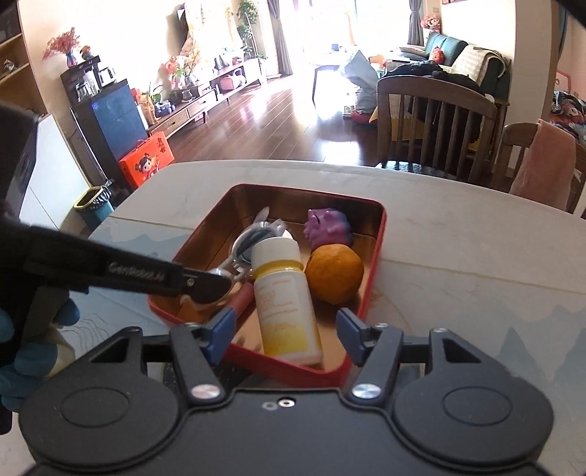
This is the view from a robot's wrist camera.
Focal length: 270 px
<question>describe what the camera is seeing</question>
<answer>A black gripper faces a reddish-brown tray holding a white bottle and several small objects, with a furnished living space in the background.</answer>
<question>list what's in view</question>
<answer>A black gripper, a tray with a white and orange-tan bottle, a purple item and a round orange item, plus wooden chairs, a sofa and an orange box.</answer>
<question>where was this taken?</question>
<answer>indoors, at a table in a living area</answer>
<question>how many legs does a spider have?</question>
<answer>eight</answer>
<question>Tell me by how much the surface at (91, 121) is farther from the camera than the purple toy at (328, 229). Report lengths in centimeters.</question>
<answer>123.9</answer>
